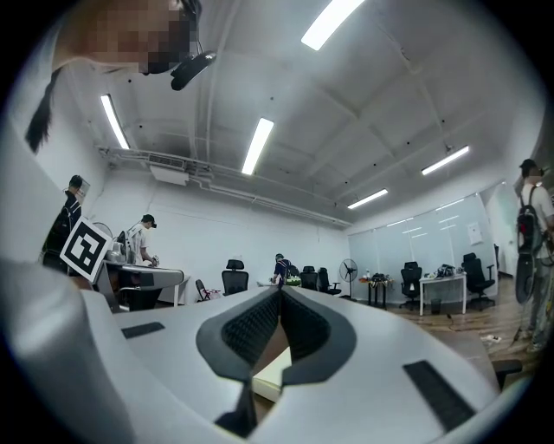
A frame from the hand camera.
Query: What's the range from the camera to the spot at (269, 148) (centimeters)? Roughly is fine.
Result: Looks like 290 cm.
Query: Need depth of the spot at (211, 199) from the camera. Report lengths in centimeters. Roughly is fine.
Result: About 321 cm from the camera.
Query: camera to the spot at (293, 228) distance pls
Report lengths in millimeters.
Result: It's about 4029 mm away.
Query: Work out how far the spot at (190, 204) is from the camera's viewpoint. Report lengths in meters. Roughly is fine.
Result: Close to 2.94 m.
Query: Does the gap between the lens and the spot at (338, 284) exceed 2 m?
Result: Yes.
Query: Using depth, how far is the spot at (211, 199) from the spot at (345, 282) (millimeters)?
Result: It's about 5110 mm.
